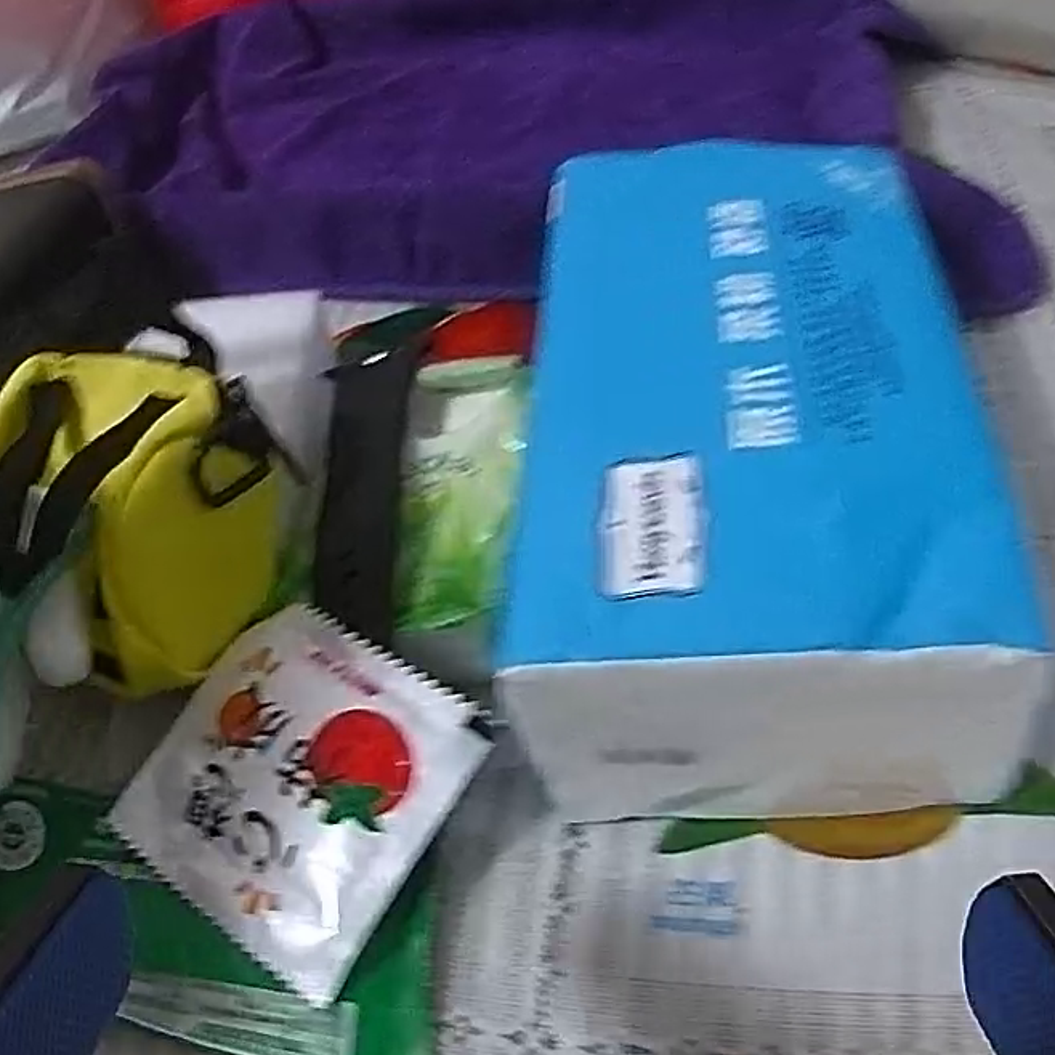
- Would a rightward swipe starting at the blue tissue pack, as seen by the camera, head toward the yellow-black pouch?
= no
- If the blue tissue pack tows the yellow-black pouch behind it, which way is the pair heading in the image, left or right?
= right
